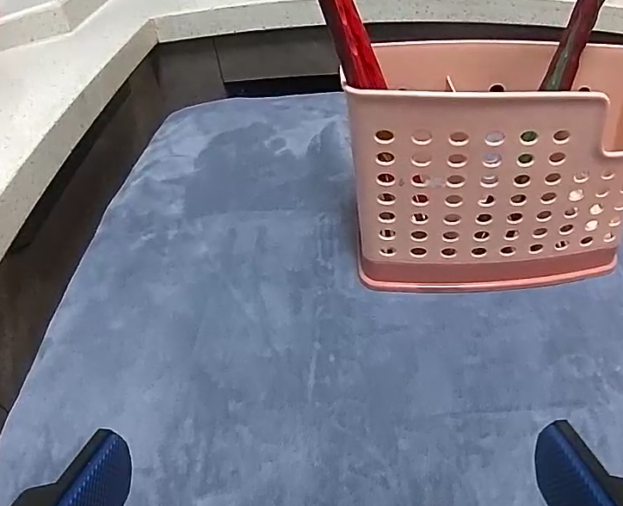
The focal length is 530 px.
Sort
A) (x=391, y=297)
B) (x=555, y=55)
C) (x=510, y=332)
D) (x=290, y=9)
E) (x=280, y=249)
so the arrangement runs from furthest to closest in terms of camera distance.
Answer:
1. (x=290, y=9)
2. (x=280, y=249)
3. (x=391, y=297)
4. (x=510, y=332)
5. (x=555, y=55)

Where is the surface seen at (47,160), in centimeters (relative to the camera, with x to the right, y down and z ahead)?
(-24.9, -8.9, 45.2)

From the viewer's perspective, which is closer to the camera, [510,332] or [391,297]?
[510,332]

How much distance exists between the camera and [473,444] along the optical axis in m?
0.26

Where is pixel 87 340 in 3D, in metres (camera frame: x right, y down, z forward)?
(-0.158, 0.060, 0.345)

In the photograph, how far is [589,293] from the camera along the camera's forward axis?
0.32 meters

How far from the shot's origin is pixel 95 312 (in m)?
0.36

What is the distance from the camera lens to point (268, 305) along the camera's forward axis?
0.35m

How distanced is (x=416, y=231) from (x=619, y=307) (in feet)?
0.49

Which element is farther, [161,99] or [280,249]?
[161,99]

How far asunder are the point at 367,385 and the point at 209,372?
0.320 feet

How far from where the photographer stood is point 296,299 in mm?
350

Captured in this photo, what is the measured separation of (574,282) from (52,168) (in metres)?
0.46

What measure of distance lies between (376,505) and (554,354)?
14.2 cm

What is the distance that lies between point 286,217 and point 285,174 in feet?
0.18

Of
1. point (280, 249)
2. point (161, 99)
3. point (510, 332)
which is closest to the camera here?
point (510, 332)

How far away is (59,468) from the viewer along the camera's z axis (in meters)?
0.28

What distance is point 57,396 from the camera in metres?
0.32

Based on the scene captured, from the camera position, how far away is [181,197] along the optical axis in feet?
1.44

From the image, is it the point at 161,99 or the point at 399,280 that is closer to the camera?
the point at 399,280

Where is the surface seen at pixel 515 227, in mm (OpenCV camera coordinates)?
(121, -16, 298)

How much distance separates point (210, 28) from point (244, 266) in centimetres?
42.5

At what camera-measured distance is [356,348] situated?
0.32m
